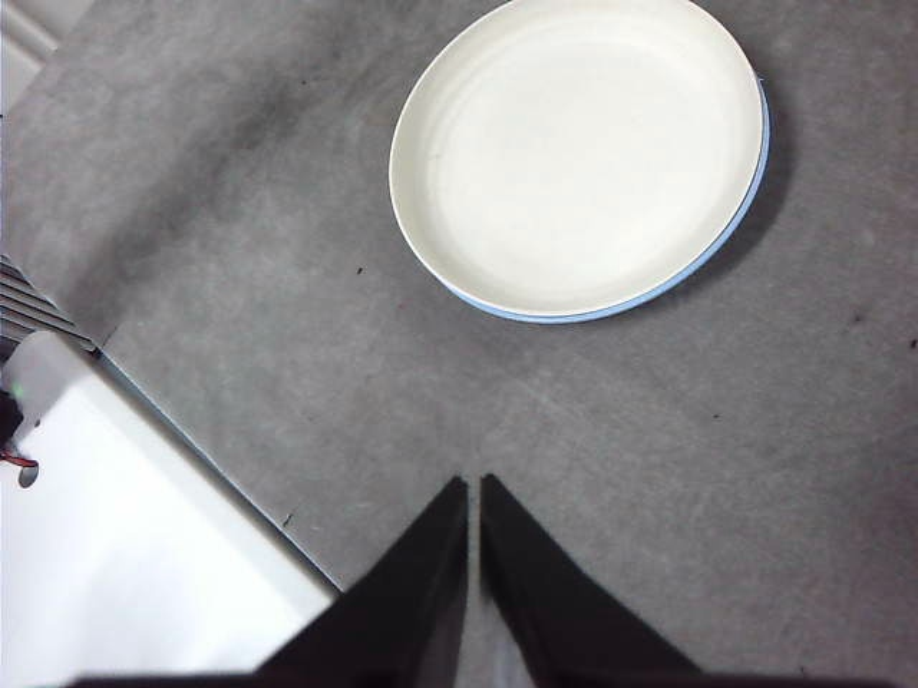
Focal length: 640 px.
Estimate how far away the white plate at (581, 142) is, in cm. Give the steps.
True size ≈ 20.6 cm
Edges: (390, 161), (763, 161)
Size in pixels = 763 - 390 = 373 px
Depth = focal length · true size / size in pixels = 640 · 20.6 / 373 = 35.3 cm
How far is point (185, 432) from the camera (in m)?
0.424
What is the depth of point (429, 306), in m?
0.389
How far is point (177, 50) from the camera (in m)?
0.571
